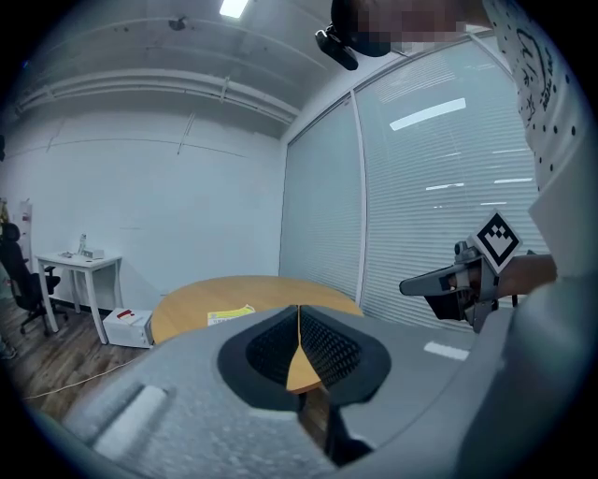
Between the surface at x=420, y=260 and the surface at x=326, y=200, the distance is 810 mm.
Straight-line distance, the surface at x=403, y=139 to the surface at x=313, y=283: 1143 mm.
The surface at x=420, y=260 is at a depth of 563 mm.
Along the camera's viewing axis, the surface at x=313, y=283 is 1042 mm out.
